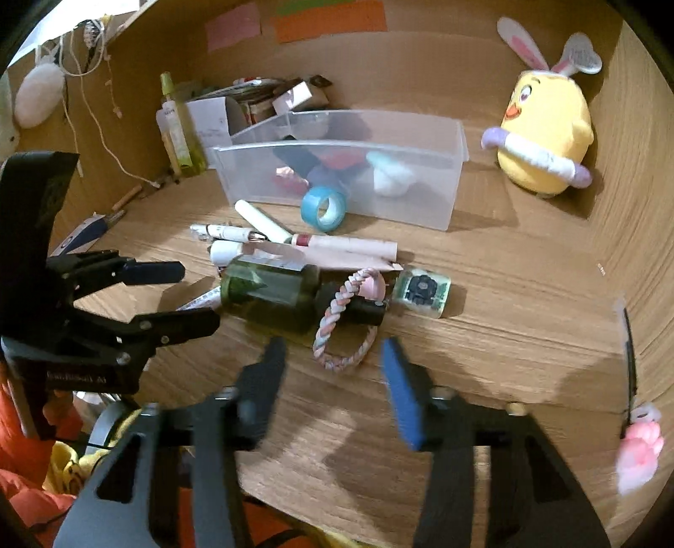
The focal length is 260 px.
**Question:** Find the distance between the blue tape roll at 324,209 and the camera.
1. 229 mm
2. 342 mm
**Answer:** 1. 229 mm

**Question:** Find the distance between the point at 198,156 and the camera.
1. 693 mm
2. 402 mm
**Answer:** 2. 402 mm

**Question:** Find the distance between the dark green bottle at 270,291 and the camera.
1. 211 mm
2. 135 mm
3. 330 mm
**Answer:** 2. 135 mm

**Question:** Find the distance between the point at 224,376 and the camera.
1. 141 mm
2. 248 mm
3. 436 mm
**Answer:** 1. 141 mm

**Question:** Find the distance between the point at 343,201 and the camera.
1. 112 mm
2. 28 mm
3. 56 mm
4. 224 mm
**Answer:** 4. 224 mm

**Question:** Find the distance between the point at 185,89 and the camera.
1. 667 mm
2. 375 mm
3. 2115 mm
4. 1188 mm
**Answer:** 2. 375 mm

